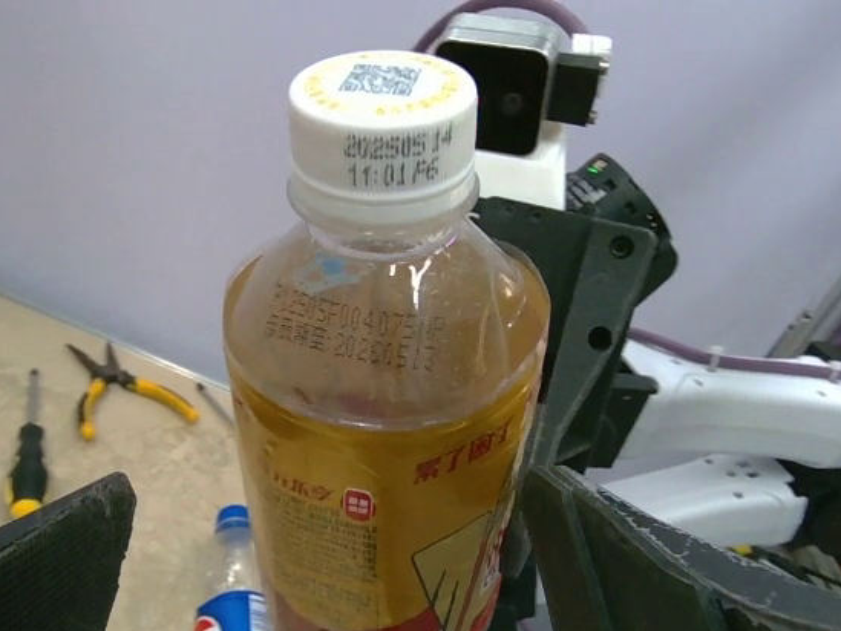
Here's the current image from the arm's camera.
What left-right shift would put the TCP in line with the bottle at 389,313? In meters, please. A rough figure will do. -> Right by 0.01 m
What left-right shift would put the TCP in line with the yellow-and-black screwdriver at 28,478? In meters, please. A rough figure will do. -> Left by 0.25 m
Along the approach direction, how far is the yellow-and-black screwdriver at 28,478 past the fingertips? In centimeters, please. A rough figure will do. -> About 19 cm
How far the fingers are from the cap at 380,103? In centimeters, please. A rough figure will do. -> About 8 cm
